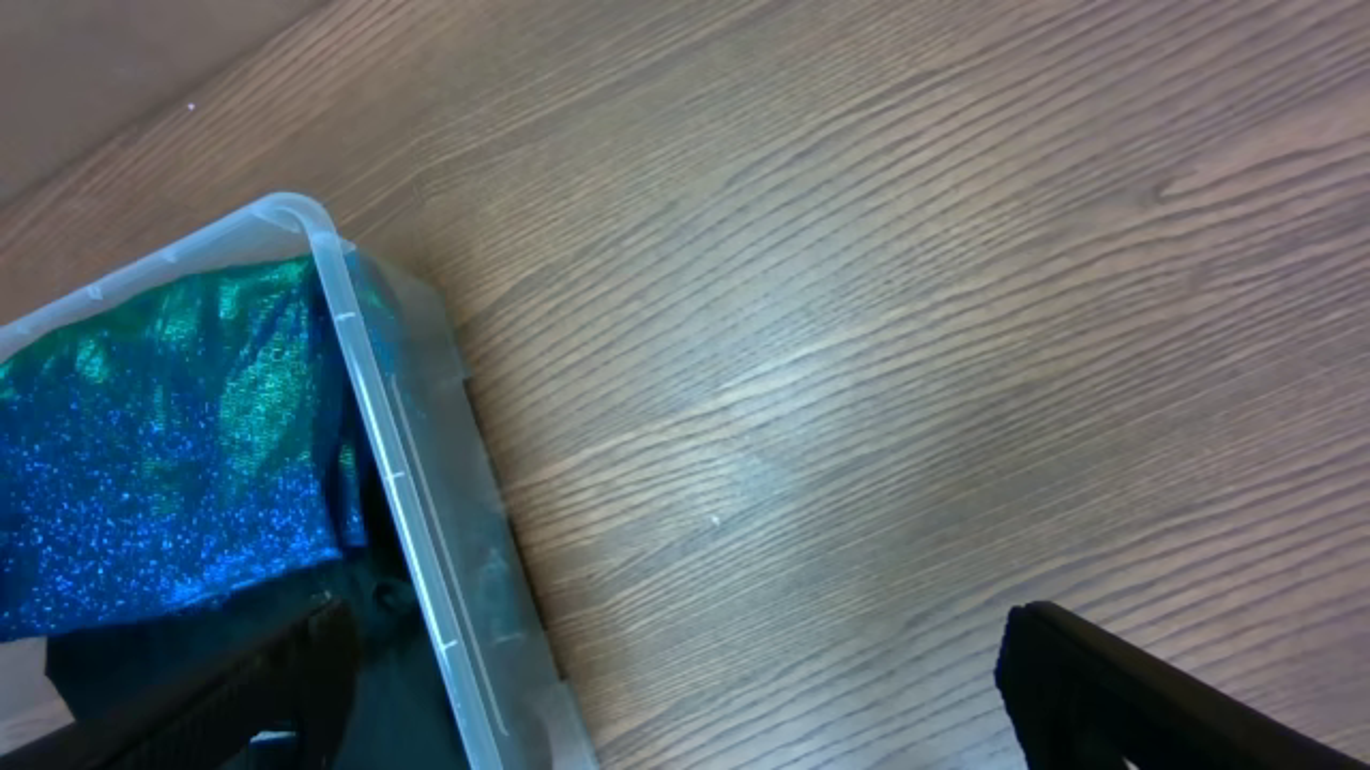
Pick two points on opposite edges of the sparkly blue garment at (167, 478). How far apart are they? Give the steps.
True size: about 15.8 cm
Edges: (123, 304), (199, 605)
Size in the image = sqrt((199 - 123)^2 + (605 - 304)^2) = 310 px
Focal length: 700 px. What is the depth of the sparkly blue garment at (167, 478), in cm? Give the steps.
Depth = focal length * true size / size in the image = 700 * 15.8 / 310 = 35.7 cm
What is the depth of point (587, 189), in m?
0.450
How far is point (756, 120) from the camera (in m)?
0.429
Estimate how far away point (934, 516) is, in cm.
39.6
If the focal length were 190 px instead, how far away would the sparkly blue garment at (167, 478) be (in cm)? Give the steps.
Depth = focal length * true size / size in the image = 190 * 15.8 / 310 = 9.7 cm
